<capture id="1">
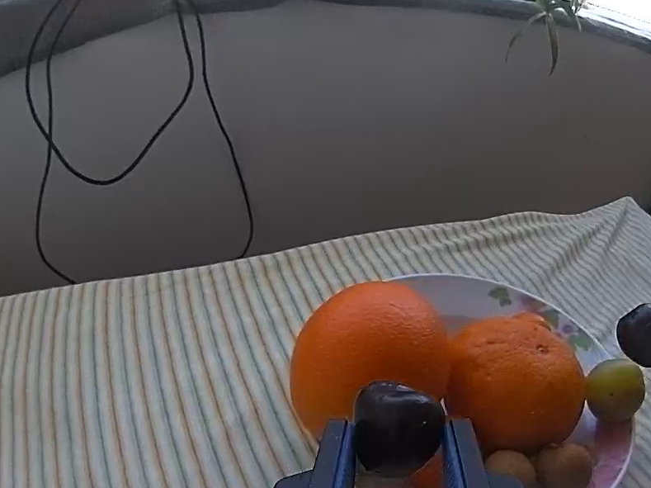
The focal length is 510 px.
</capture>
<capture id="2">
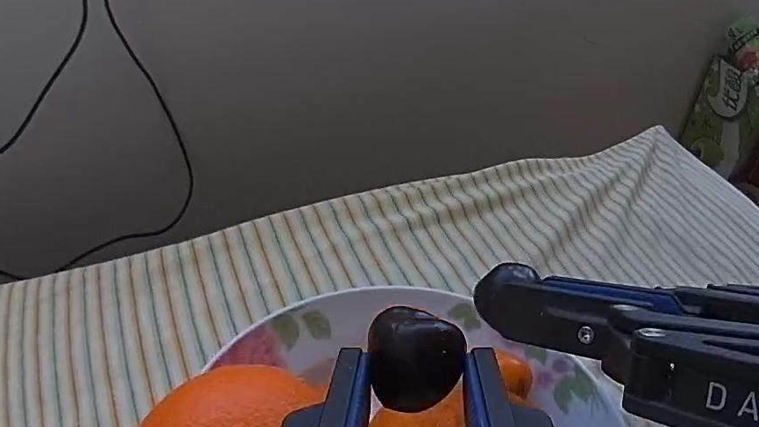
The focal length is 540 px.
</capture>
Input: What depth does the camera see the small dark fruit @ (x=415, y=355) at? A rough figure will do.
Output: 12 cm
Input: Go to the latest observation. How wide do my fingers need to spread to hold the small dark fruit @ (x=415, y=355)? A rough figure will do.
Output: 2 cm
